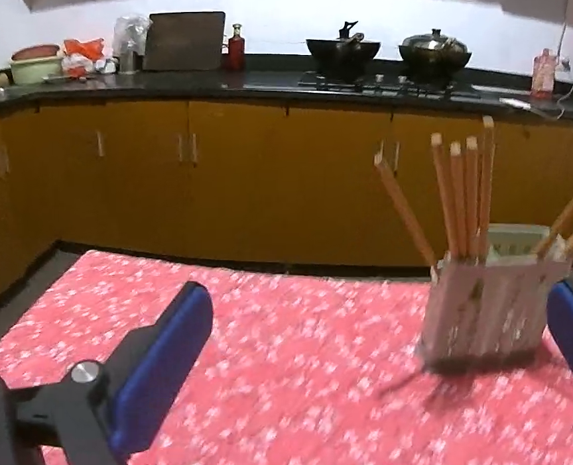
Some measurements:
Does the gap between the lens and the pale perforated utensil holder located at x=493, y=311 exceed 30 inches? Nope
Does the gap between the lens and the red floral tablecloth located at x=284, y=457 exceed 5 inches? Yep
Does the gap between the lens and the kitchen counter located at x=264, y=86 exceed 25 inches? Yep
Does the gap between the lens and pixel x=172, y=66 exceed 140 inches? Nope
